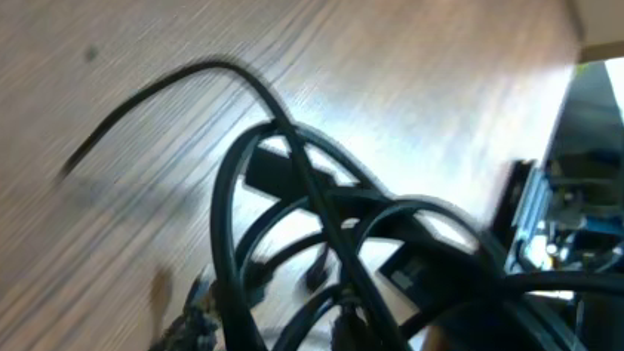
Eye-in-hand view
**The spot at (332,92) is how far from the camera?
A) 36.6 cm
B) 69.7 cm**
A

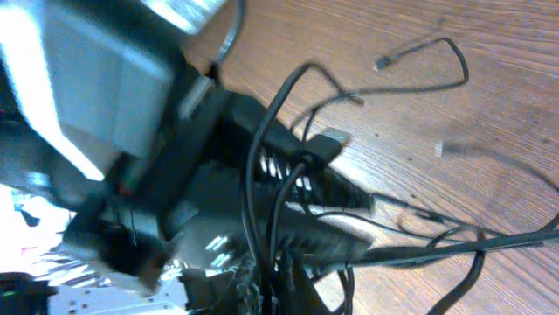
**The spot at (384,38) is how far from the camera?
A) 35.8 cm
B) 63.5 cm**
A

